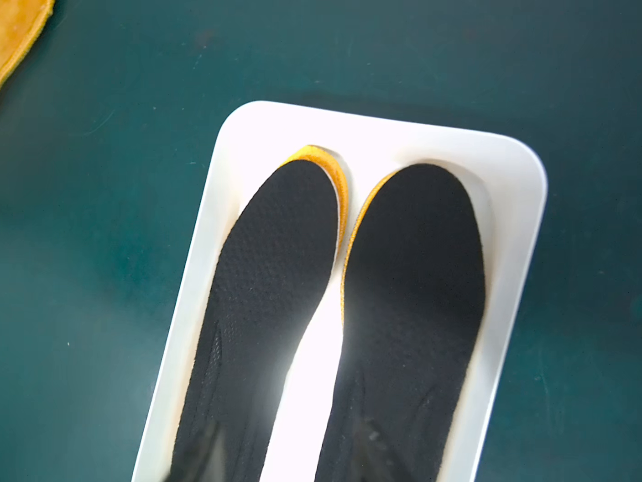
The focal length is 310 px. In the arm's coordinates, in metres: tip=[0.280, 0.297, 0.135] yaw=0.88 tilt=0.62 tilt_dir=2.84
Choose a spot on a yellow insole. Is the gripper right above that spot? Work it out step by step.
Yellow insole: at (12, 21)
Where the gripper would land: (324, 367)
Offset right in the image: about -0.310 m
Offset up in the image: about 0.301 m
Image right, in the arm's axes = (cos(yaw), sin(yaw)) = (cos(0.88), sin(0.88)) = (0.637, 0.771)
Image up, in the arm's axes = (-sin(yaw), cos(yaw)) = (-0.771, 0.637)
Move = offset right * image right + offset up * image up = -0.310 * (0.637, 0.771) + 0.301 * (-0.771, 0.637) = (-0.430, -0.047) m
Goal = tip + move = (0.280, 0.297) + (-0.430, -0.047) = (-0.150, 0.250) m
Distance to move = sqrt((-0.430)^2 + (-0.047)^2) = 0.433 m
Lined up (within 0.02 m)? 0.433 >= 0.02, so no
